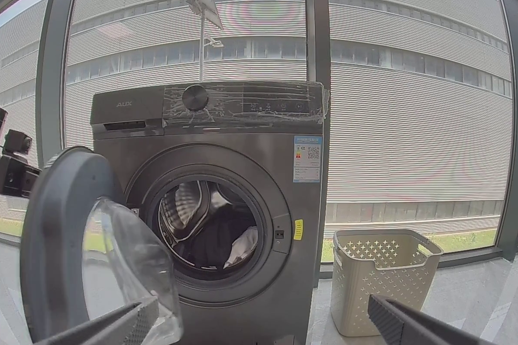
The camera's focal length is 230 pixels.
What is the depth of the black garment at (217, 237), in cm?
67.2
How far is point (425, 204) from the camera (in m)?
1.109
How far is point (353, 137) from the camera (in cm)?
103.5
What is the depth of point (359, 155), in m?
1.053
